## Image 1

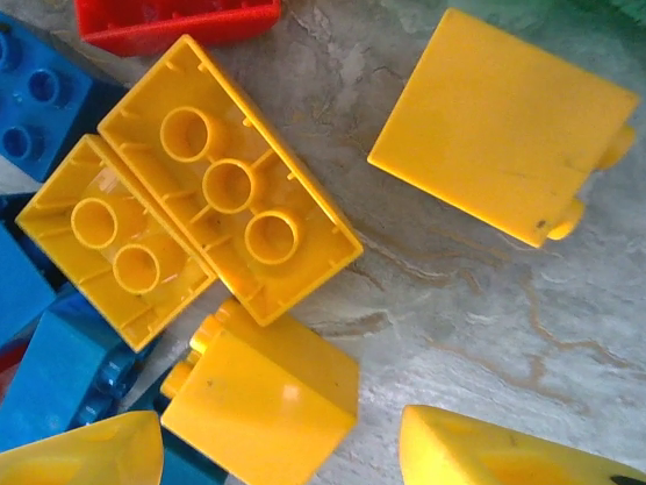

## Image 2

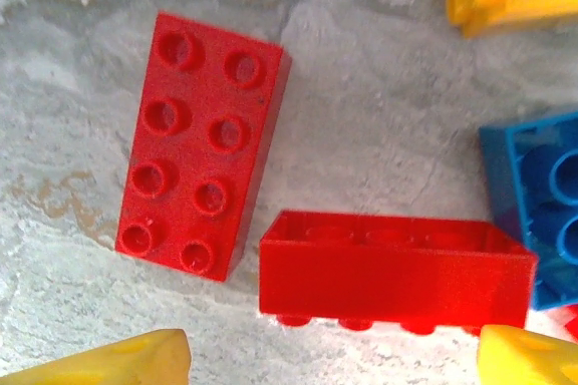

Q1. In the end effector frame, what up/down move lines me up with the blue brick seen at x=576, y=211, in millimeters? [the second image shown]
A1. Up by 26 mm

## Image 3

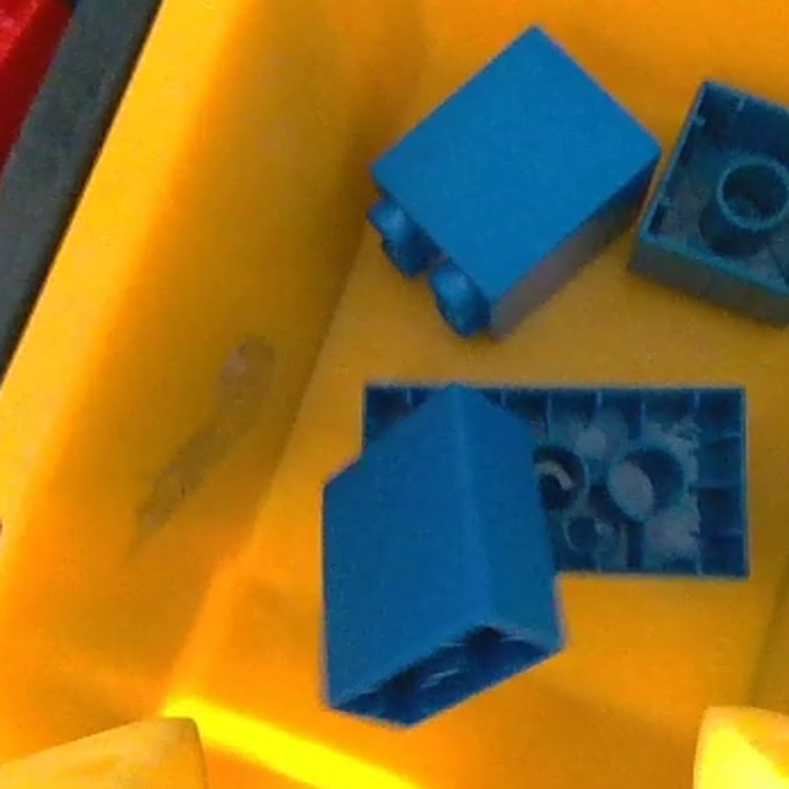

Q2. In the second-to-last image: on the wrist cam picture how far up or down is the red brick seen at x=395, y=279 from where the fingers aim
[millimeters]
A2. Up by 17 mm

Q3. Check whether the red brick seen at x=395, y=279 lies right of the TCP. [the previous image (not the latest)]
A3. Yes

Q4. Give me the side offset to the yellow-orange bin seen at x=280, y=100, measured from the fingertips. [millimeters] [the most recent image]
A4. Left by 23 mm

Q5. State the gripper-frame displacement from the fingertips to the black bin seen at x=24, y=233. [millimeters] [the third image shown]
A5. Left by 51 mm; up by 47 mm; forward by 36 mm

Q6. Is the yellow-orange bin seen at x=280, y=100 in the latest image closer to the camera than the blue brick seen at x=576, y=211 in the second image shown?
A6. No

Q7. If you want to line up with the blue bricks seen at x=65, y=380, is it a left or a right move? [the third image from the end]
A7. Left

